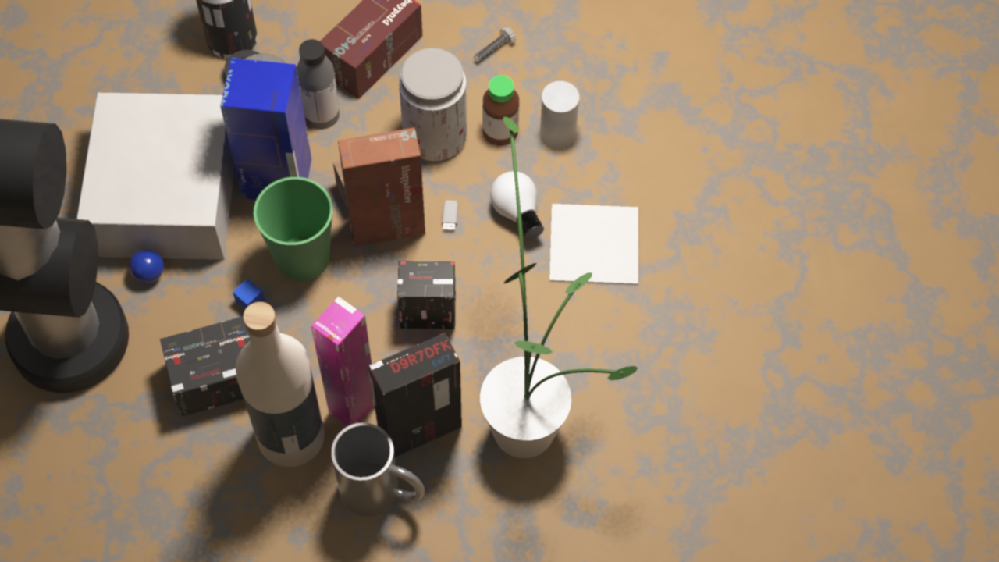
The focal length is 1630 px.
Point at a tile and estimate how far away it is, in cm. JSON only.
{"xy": [595, 243], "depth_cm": 196.1}
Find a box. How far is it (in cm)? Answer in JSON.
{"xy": [264, 123], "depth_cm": 183.3}
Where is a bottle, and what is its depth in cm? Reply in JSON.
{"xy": [317, 86], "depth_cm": 195.6}
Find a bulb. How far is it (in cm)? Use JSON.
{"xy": [508, 204], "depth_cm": 193.9}
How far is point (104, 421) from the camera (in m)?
1.85
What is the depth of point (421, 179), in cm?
185.6
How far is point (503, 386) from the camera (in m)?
1.78
